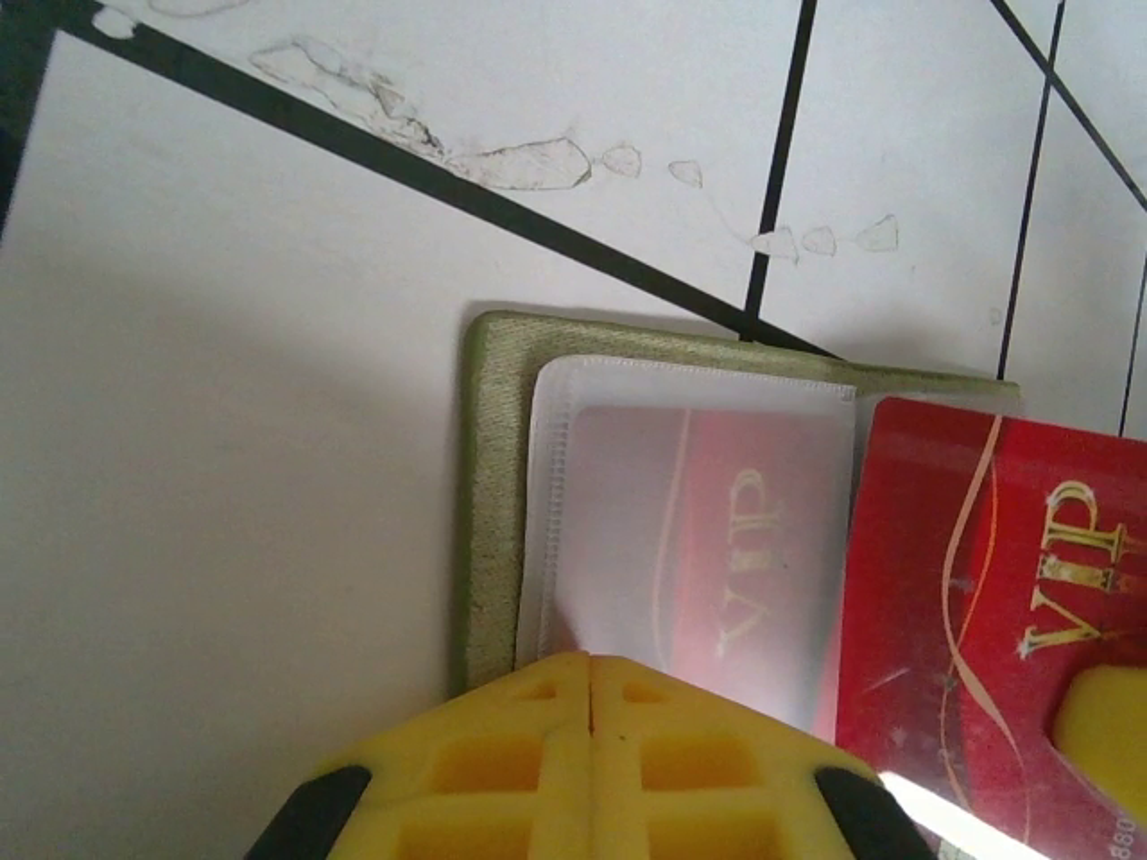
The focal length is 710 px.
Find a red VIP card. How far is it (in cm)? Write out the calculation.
Position in the image: (997, 581)
Edge pixels: (991, 416), (991, 823)
Span in the image = 823 - 416 = 407 px
Real span: about 6.6 cm
Depth = focal length * real span / span in the image = 710 * 6.6 / 407 = 11.5 cm
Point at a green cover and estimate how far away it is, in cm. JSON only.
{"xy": [511, 344], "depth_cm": 9.1}
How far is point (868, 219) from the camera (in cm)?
14.1
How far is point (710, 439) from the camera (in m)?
0.108
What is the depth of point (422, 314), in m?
0.085
